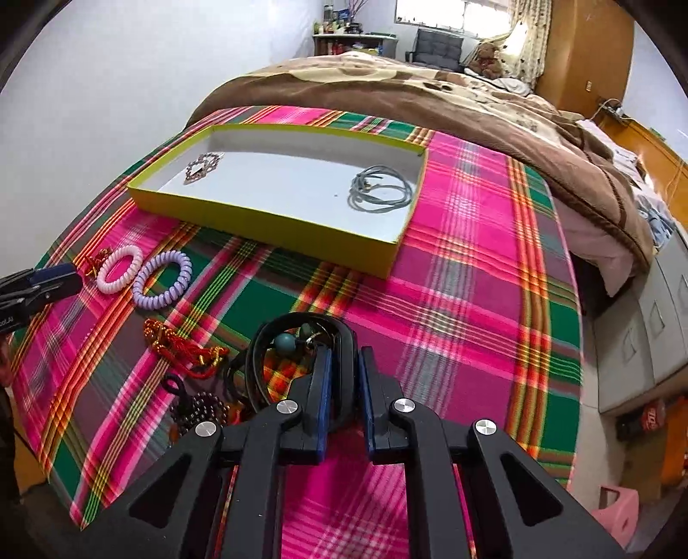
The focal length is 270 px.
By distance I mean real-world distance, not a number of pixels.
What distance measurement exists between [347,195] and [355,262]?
0.274 ft

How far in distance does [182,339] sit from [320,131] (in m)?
0.240

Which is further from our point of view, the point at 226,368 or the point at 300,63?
the point at 300,63

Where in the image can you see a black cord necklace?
(301, 323)

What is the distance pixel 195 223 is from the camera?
0.198m

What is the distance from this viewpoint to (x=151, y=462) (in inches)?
3.71

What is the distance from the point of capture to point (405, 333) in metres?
0.149

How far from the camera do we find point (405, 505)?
0.093 metres

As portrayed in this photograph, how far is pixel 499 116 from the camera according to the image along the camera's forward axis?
0.650 meters

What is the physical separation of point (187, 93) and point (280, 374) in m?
1.790

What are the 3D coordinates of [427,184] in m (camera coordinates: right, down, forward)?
(0.085, -0.103, 0.239)

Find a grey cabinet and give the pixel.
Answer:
[645, 327]

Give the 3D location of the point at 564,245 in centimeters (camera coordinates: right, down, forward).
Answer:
(23.1, -4.5, 20.0)

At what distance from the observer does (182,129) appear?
119.1cm

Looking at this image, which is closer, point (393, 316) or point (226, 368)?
point (226, 368)

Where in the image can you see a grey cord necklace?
(381, 189)

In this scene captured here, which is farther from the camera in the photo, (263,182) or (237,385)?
(263,182)

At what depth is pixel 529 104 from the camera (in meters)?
0.784

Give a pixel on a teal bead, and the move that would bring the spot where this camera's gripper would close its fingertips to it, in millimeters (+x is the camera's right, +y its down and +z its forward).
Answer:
[285,343], offset (-30, -9, 1)

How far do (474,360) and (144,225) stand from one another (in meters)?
0.301

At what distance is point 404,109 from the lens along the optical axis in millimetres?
577
